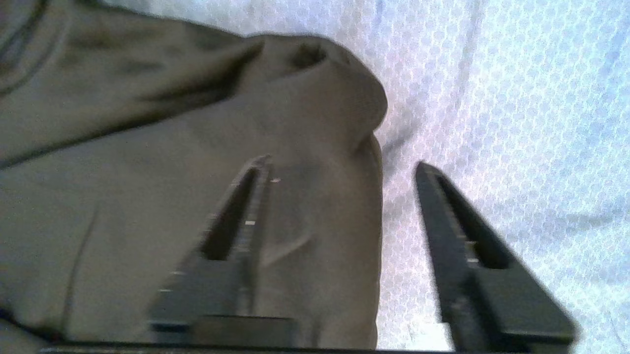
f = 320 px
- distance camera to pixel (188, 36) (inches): 6.8
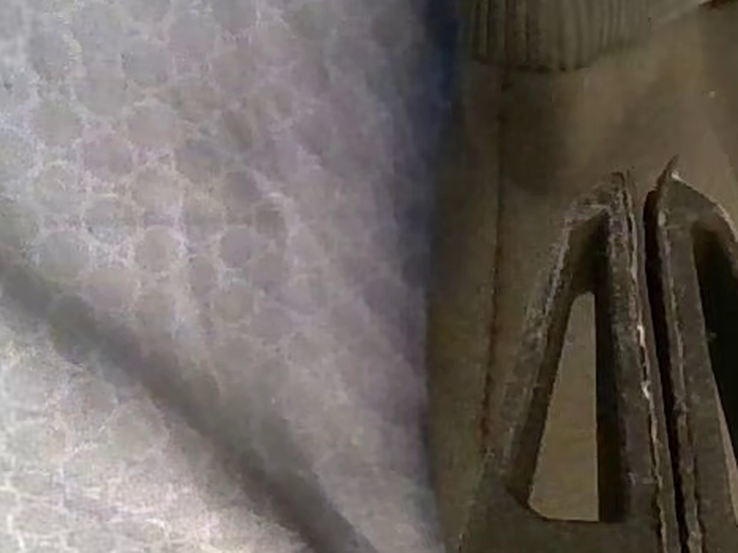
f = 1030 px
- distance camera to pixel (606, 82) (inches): 5.3
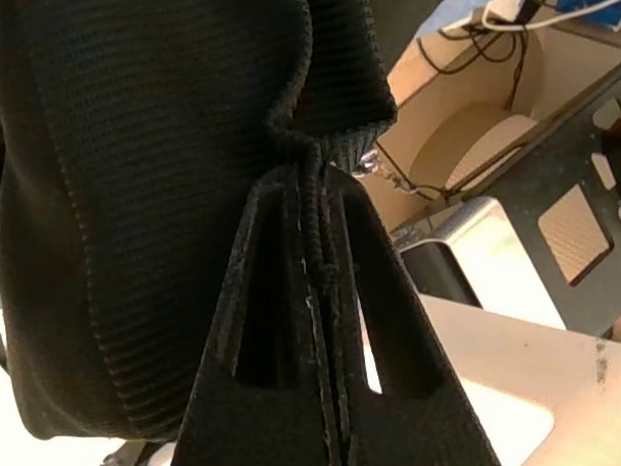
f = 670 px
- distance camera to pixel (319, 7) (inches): 5.6
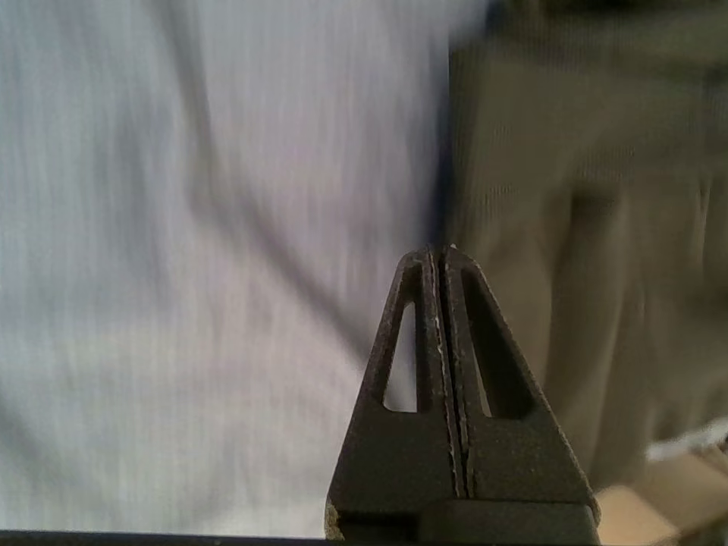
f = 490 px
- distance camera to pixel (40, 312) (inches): 6.7
